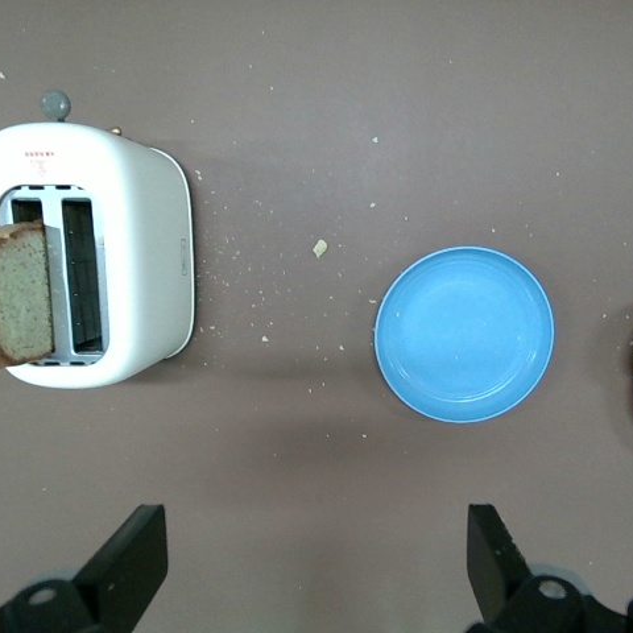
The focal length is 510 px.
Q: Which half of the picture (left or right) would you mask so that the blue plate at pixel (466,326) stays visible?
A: left
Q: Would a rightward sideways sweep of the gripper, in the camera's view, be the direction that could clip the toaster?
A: no
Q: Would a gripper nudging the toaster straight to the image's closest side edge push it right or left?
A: left
